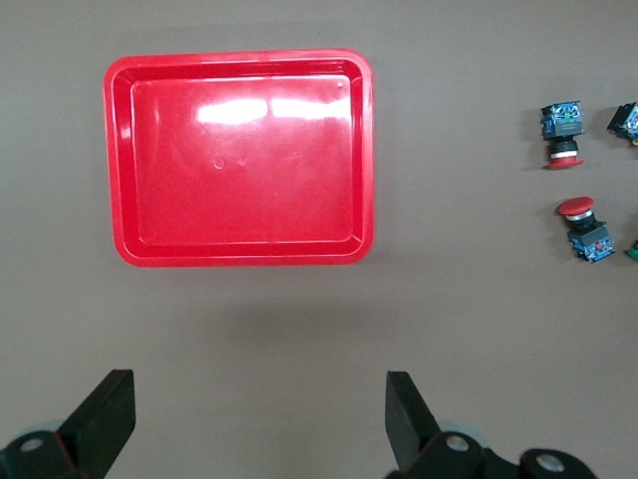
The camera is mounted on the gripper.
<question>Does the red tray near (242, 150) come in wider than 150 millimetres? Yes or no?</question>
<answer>yes</answer>
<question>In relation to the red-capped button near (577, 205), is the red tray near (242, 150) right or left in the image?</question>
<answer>left</answer>
